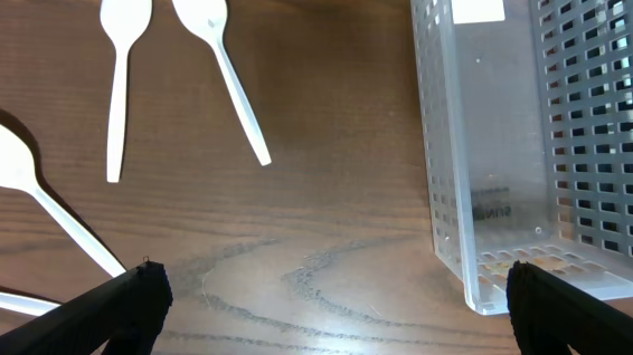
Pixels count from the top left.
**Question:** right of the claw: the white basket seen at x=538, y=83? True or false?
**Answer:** true

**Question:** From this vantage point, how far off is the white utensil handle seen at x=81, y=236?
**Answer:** about 0.276 meters

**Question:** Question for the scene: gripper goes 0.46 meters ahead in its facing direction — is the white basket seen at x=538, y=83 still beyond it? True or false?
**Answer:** false

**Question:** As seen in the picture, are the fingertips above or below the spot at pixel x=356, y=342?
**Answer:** above

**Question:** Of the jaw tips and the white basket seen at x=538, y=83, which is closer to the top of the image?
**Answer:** the white basket seen at x=538, y=83

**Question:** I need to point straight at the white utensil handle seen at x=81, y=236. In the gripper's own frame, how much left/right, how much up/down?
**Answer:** left by 0.194 meters; down by 0.105 meters

